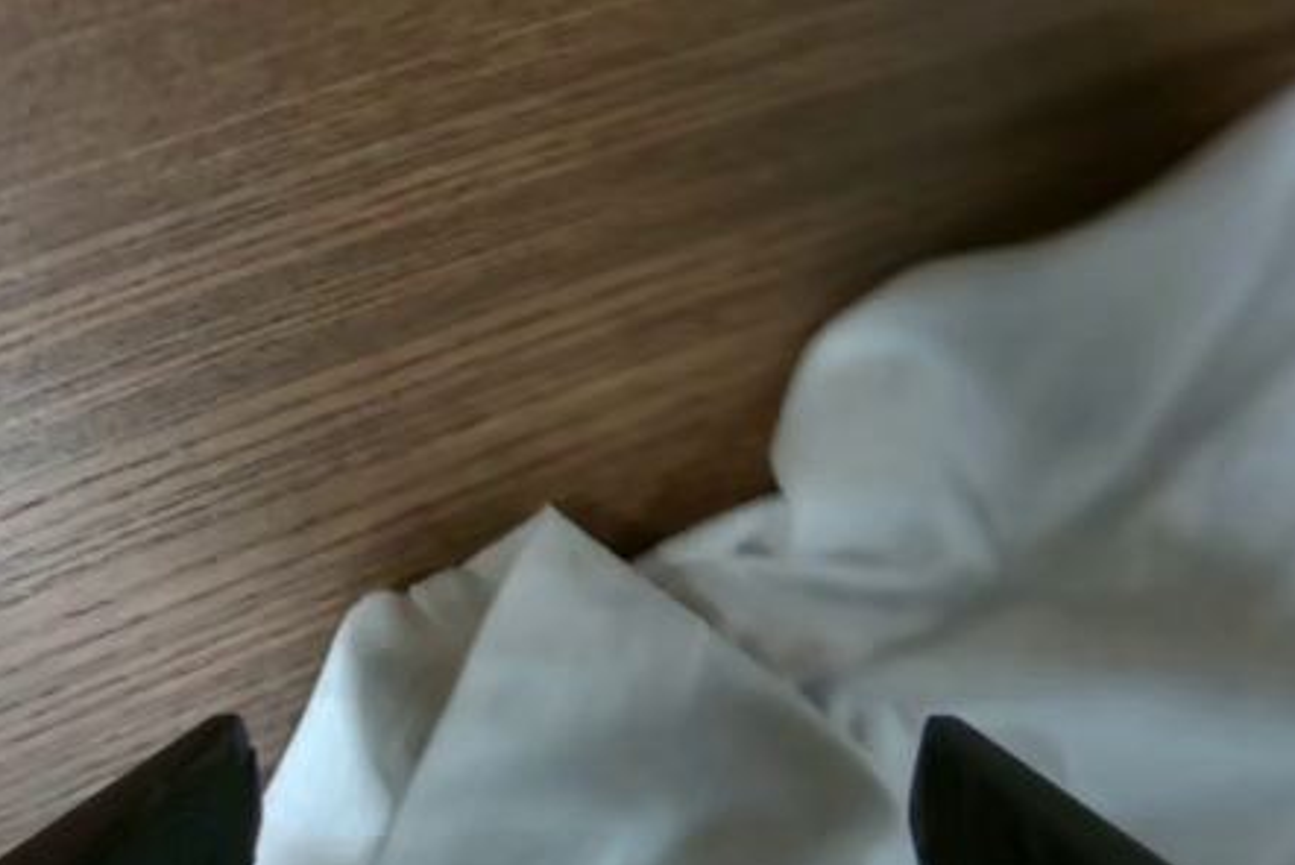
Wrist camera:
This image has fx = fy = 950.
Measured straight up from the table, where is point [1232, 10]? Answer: It's 0.000 metres up.
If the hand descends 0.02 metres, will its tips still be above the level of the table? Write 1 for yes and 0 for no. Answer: 1.
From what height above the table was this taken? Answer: The camera is at 0.127 metres.
